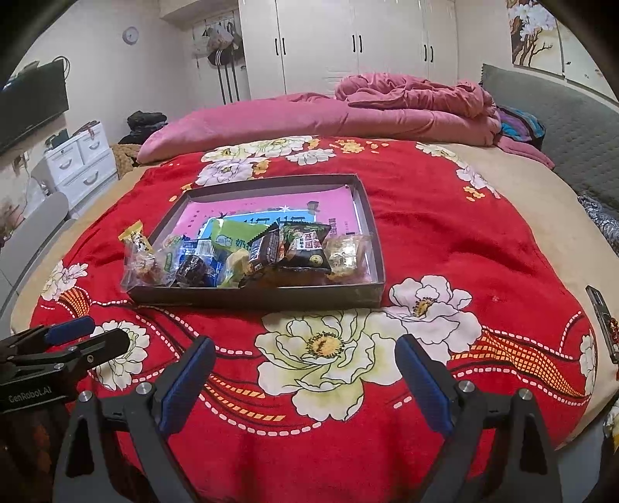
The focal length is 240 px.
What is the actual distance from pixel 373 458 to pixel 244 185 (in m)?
0.400

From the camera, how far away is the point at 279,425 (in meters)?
0.147

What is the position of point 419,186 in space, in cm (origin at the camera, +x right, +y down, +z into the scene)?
(19.0, -14.3, 35.1)

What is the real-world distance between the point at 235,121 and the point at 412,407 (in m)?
0.801

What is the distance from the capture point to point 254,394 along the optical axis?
16.6 centimetres

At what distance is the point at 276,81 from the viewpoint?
6.333 feet

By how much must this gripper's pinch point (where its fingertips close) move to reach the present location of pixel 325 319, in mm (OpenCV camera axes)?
(16, 7, 83)

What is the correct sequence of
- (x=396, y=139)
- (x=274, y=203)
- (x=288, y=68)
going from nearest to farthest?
(x=274, y=203) < (x=396, y=139) < (x=288, y=68)

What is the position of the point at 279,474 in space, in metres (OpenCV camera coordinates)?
(-0.019, 0.140, 0.119)

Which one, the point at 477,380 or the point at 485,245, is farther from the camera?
the point at 485,245

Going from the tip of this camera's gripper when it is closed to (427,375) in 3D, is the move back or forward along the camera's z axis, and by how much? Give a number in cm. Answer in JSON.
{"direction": "back", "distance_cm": 5.0}

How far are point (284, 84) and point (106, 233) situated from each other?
98.31 inches

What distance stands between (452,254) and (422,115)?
634 millimetres

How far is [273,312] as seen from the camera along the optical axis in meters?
0.224

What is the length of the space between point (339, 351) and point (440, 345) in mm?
88

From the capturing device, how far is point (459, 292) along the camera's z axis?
20.1 cm

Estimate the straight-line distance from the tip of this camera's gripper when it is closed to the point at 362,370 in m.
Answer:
0.072

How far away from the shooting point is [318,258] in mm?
211

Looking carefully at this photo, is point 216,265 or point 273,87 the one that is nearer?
point 216,265

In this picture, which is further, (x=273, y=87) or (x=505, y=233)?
(x=273, y=87)

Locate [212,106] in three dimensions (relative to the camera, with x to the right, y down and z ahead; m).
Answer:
(-1.321, -2.307, 2.545)

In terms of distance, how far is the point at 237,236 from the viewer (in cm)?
26.0

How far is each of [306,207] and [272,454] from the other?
1.010ft

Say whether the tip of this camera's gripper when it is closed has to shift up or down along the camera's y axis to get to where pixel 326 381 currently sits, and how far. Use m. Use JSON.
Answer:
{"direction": "down", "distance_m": 0.048}

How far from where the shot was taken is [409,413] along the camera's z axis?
0.454 feet

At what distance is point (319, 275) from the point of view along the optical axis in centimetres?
21.4

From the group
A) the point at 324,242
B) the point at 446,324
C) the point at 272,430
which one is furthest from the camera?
the point at 324,242
